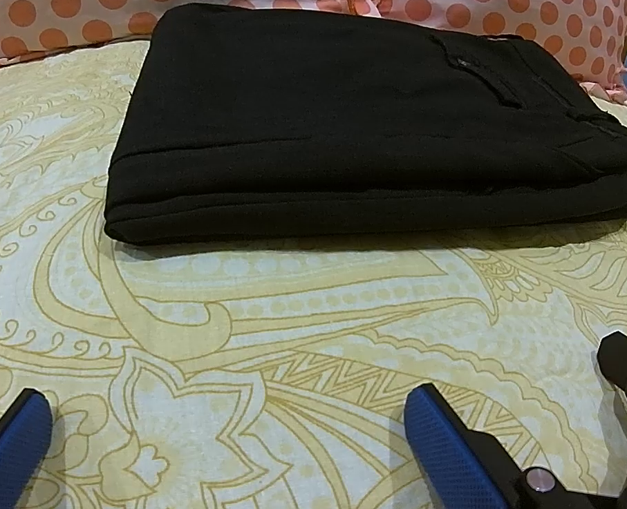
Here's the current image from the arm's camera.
**Give me the range from the camera to the point at <275, 336>. I need it in centimeters. Round it. Say it as you would aloud.**
Thirteen centimetres.

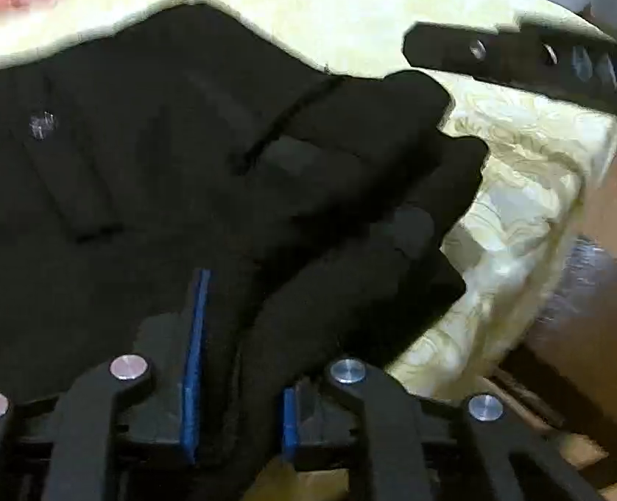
**Give me the range from the camera to the point at <117, 200>. I need it in centimeters. Round it. Say it as you would aloud.**
Fourteen centimetres.

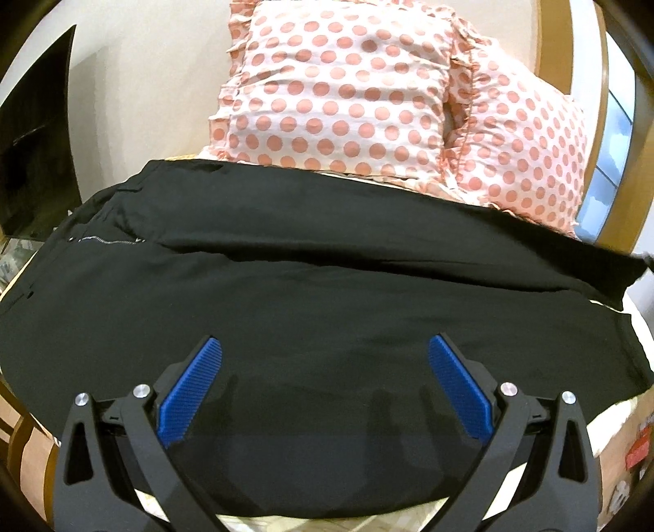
**Give me the range from the camera to the point at <283, 343>. I need it in centimeters. Round it. Say it as you would aloud.**
Fifteen centimetres.

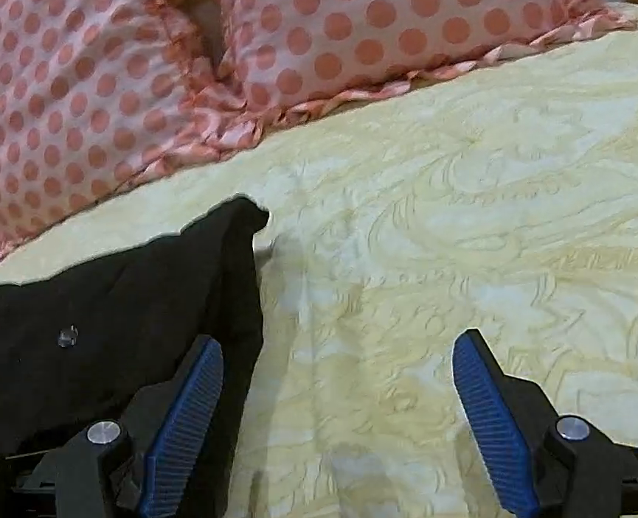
**Give me the range from the camera to the point at <111, 345>. I need it in centimeters. Round it. Say it as you would aloud.**
Twenty-one centimetres.

